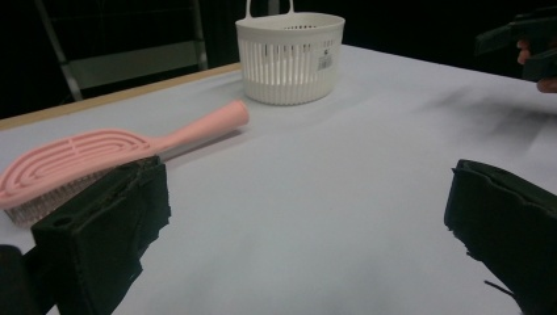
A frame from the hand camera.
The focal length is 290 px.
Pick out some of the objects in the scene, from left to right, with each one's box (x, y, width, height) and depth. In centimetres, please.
- pink hair brush: [0, 100, 250, 127]; 21.2 cm
- white plastic basket: [236, 0, 108, 105]; 36.0 cm

